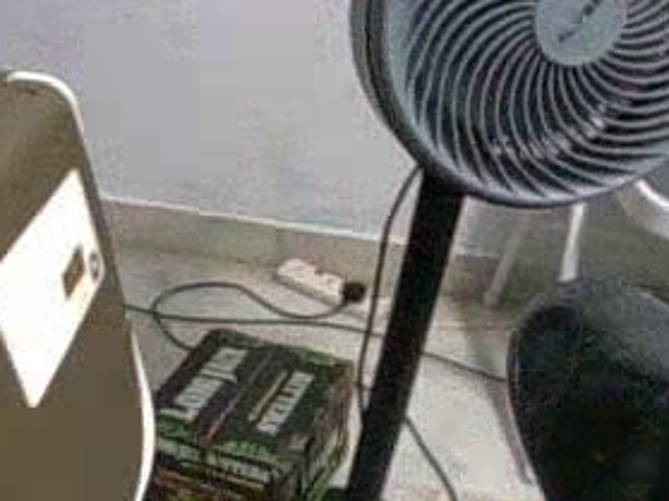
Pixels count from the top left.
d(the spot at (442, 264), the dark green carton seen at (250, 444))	30.0 cm
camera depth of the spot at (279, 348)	117.5 cm
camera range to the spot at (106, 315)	40.0 cm
